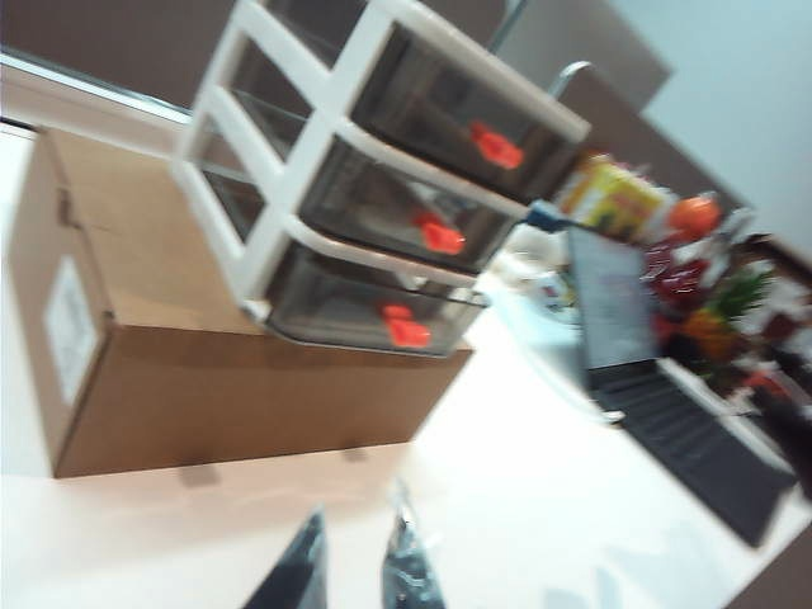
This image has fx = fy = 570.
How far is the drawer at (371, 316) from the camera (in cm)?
31.0
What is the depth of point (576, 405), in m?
0.658
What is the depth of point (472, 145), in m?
0.277
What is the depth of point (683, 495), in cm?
61.1
